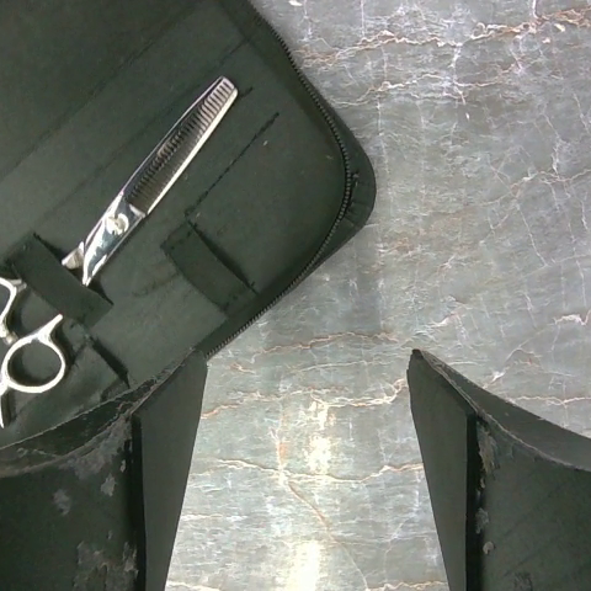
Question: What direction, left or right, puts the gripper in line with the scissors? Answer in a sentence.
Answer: Relative to my fingers, the scissors is on my left.

